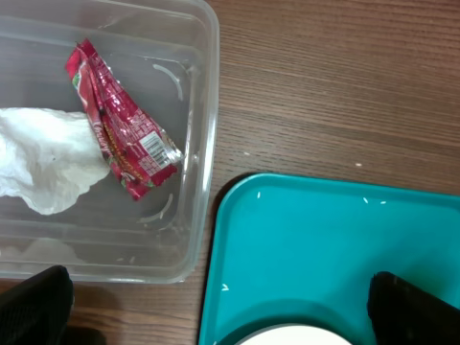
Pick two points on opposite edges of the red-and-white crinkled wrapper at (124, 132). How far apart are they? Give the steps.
Real size ≈ 13.3 cm
Endpoints: (68, 60), (162, 182)
Apparent size = √((162 - 68)² + (182 - 60)²) = 154 px
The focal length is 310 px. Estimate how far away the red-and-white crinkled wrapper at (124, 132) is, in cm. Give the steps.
Distance from the camera = focal length · real size / apparent size = 310 · 13.3 / 154 = 26.8 cm
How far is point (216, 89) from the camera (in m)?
0.20
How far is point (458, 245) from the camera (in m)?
0.34
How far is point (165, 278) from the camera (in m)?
0.20
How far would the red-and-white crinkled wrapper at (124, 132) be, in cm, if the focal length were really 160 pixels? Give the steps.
Distance from the camera = focal length · real size / apparent size = 160 · 13.3 / 154 = 13.8 cm
